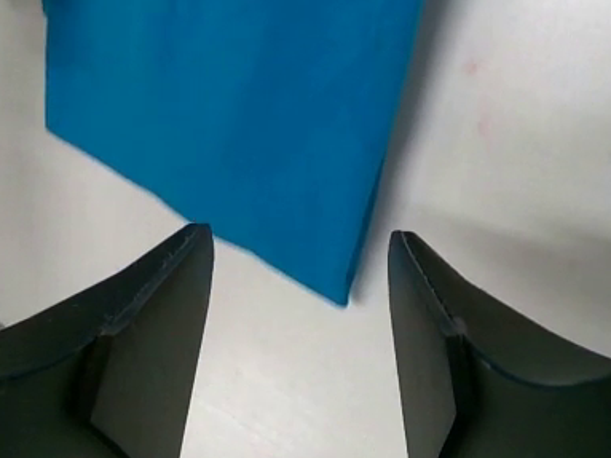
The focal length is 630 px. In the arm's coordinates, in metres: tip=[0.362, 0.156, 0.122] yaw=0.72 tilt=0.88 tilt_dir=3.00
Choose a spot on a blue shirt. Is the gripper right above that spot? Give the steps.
Blue shirt: at (230, 23)
Spot straight below the gripper: (483, 163)
Gap right in the picture ~ -0.114 m
Gap up in the picture ~ 0.047 m
Picture right, in the arm's axes = (cos(yaw), sin(yaw)) = (cos(0.72), sin(0.72)) = (0.752, 0.659)
Picture up, in the arm's axes = (-sin(yaw), cos(yaw)) = (-0.659, 0.752)
Move = gap right * picture right + gap up * picture up = -0.114 * (0.752, 0.659) + 0.047 * (-0.659, 0.752) = (-0.117, -0.040) m
New position = tip + move = (0.362, 0.156) + (-0.117, -0.040) = (0.245, 0.116) m
Length of the move = sqrt((-0.117)**2 + (-0.040)**2) = 0.124 m
Lined up (within 0.02 m)? 0.124 >= 0.02, so no
